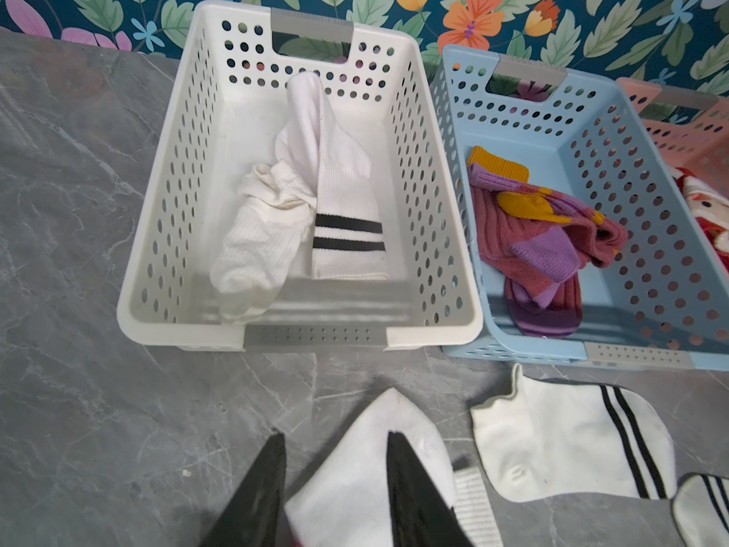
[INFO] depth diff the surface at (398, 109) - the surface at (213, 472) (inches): 5.5
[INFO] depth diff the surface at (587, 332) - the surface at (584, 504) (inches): 2.6
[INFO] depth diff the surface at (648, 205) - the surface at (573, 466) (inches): 2.2
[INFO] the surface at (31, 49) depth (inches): 12.0
